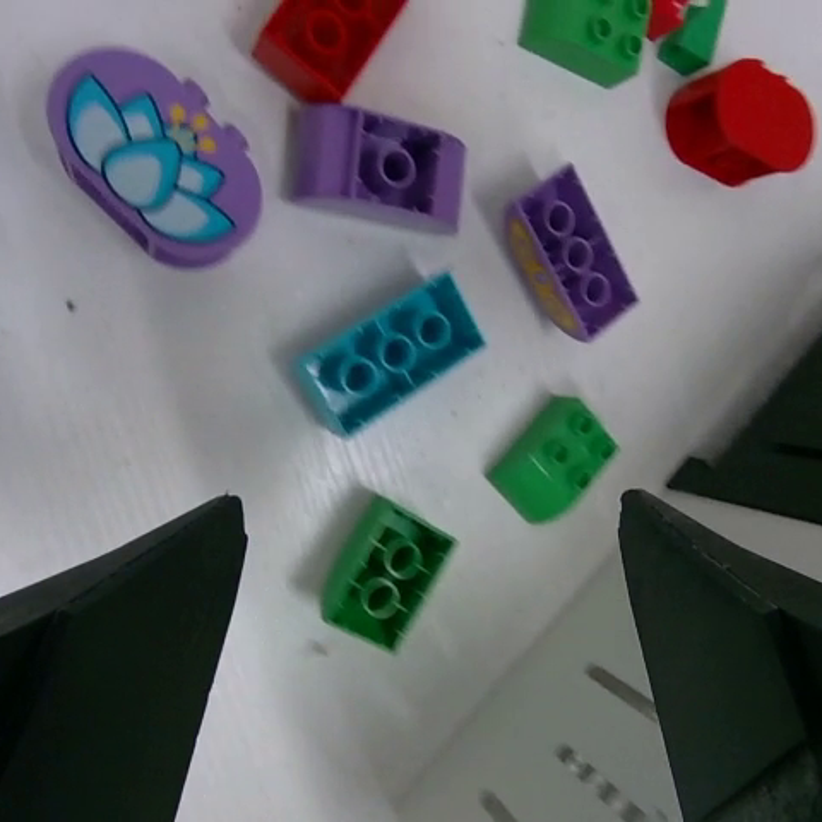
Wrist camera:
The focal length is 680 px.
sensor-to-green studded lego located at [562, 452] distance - 27.3 cm.
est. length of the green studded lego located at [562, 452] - 4.9 cm.
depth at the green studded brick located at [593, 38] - 26.1 cm.
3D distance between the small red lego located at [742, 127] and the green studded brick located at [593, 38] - 7.7 cm.
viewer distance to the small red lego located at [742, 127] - 28.6 cm.
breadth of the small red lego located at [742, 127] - 5.9 cm.
